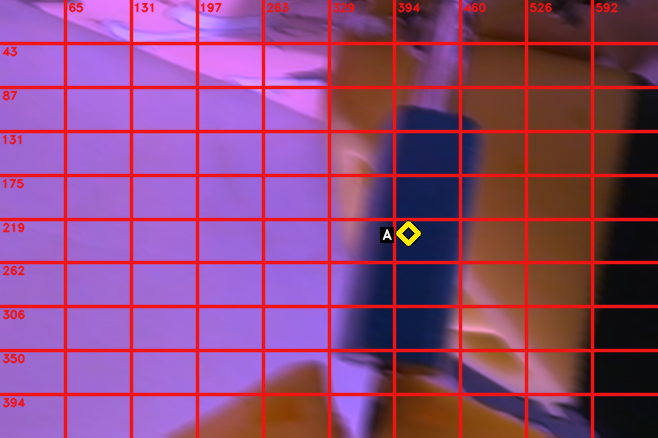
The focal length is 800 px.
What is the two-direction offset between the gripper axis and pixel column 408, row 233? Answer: Right by 0.5 cm; up by 2.5 cm.
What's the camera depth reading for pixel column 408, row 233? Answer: 8.4 cm.
